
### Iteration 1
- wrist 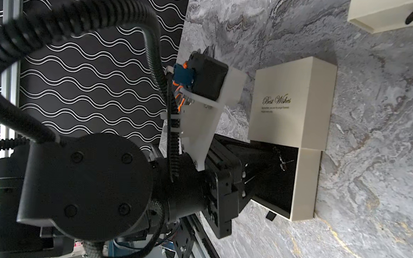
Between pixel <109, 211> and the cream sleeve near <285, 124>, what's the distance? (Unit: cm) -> 18.0
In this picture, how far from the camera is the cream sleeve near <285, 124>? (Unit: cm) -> 24.1
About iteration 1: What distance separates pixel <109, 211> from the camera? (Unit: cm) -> 13.0

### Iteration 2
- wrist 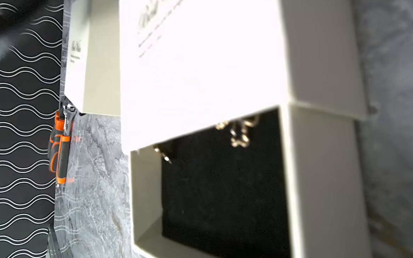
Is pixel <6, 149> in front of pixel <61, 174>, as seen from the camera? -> No.
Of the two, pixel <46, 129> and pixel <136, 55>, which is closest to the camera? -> pixel <136, 55>
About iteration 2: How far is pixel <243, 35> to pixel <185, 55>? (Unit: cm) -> 2.2
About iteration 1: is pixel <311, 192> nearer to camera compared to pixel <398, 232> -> No.
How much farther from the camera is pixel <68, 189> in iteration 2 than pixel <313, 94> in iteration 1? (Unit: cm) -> 17.3
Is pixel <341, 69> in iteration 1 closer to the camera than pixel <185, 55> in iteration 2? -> No.
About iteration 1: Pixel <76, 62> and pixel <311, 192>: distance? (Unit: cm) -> 64.1
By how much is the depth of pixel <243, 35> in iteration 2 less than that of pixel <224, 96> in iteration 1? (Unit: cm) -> 15.2
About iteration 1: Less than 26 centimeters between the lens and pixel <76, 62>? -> No.
